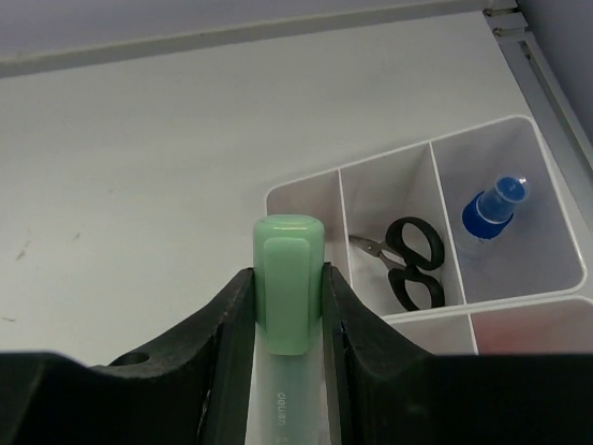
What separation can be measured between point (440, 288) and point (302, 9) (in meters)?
0.34

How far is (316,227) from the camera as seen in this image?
0.13 m

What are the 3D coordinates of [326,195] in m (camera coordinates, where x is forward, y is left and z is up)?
(0.276, -0.020, 0.017)

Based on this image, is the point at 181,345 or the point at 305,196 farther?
the point at 305,196

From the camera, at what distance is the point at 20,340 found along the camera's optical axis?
0.31m

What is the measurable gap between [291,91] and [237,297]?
31.3cm

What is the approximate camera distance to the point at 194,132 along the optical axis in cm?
37.7

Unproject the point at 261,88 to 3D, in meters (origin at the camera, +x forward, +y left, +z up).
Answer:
(0.396, 0.033, 0.125)

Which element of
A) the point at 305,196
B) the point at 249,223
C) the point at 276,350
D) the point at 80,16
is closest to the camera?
the point at 276,350

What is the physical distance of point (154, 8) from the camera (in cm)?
41.3

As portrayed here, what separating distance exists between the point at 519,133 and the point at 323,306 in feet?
0.53

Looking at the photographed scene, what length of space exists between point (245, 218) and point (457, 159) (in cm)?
17.2

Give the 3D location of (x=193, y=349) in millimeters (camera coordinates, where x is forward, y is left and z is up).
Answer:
(81, 20, -24)

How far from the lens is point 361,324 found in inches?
3.70

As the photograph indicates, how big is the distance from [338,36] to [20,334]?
0.38 m

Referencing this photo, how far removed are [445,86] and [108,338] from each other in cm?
35.9

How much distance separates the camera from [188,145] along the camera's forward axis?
37.1 cm

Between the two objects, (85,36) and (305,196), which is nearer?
(305,196)

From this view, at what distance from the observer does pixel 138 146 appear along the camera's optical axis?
371 millimetres

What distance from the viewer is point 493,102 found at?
1.272 ft

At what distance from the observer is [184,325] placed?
0.10 metres

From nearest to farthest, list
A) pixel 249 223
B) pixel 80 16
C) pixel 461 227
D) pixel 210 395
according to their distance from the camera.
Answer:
pixel 210 395 → pixel 461 227 → pixel 249 223 → pixel 80 16

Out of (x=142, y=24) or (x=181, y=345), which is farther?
(x=142, y=24)
